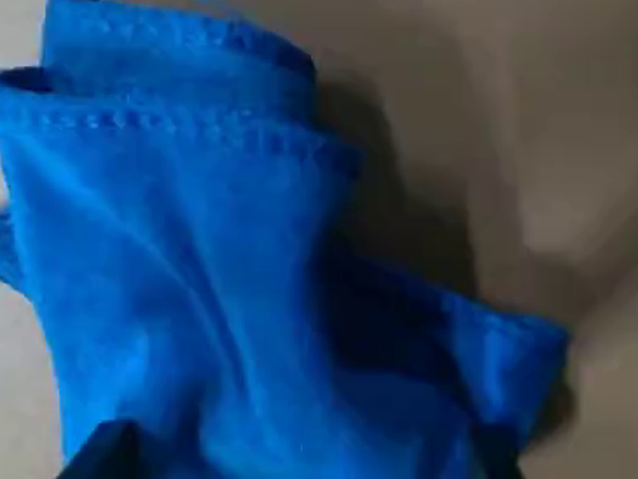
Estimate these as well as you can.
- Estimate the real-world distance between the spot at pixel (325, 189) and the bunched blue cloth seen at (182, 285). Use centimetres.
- 3.5 cm
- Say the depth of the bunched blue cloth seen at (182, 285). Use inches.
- 5.1 in
